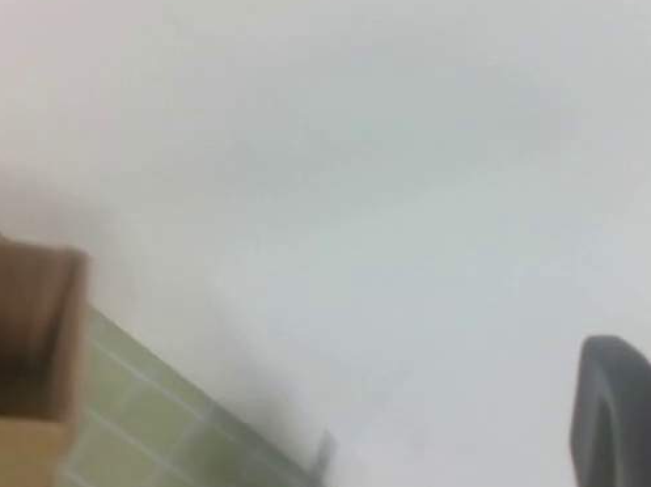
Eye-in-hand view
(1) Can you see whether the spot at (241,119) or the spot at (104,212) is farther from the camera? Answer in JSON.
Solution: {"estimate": "spot at (104,212)"}
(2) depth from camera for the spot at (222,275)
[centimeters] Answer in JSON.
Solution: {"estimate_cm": 50.2}
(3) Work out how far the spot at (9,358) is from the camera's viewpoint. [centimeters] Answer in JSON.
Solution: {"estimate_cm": 51.3}
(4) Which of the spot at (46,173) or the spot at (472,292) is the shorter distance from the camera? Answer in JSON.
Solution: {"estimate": "spot at (472,292)"}
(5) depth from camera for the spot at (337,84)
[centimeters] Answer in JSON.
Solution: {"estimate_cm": 39.0}
